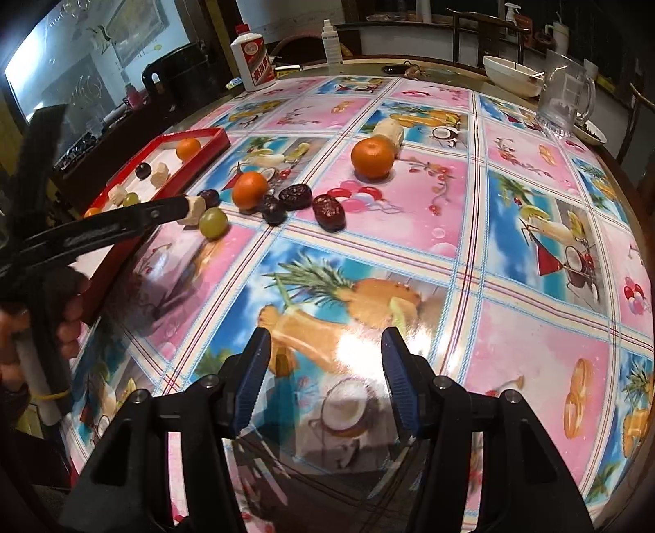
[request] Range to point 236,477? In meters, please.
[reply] 0.100 meters
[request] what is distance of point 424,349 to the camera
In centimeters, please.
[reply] 12.6 centimeters
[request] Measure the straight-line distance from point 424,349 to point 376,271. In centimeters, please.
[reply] 5.8 centimeters
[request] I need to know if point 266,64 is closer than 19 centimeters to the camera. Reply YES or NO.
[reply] NO
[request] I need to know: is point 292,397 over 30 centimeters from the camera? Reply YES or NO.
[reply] NO
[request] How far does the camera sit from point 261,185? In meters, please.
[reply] 0.196 meters
